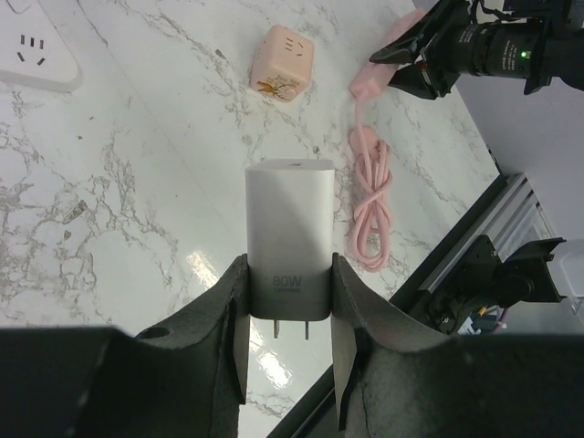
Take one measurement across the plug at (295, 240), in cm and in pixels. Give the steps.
Actual size ~ 3.0 cm
Edge pixels: (247, 240), (331, 240)
Apparent size = 331 - 247 = 84 px
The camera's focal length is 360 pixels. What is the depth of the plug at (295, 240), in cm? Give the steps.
Depth = focal length * actual size / apparent size = 360 * 3.0 / 84 = 12.9 cm
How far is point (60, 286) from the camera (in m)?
0.31
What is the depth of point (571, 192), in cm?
68.4
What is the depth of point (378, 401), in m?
0.07
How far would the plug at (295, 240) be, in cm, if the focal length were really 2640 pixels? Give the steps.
Depth = focal length * actual size / apparent size = 2640 * 3.0 / 84 = 94.3 cm
